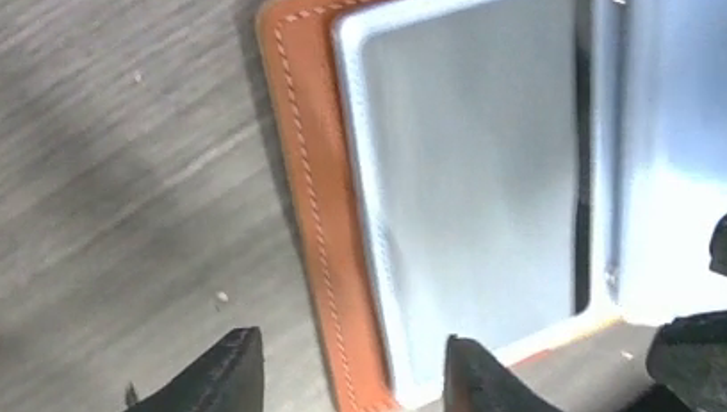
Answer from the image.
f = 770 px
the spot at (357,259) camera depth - 16.5 centimetres
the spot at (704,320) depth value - 13.4 centimetres
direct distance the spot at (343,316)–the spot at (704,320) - 7.5 centimetres
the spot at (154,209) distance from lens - 15.1 centimetres
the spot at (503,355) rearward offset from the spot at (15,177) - 5.3 centimetres
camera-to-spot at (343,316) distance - 17.1 centimetres
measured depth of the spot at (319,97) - 14.9 centimetres
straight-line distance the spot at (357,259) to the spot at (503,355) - 5.2 centimetres
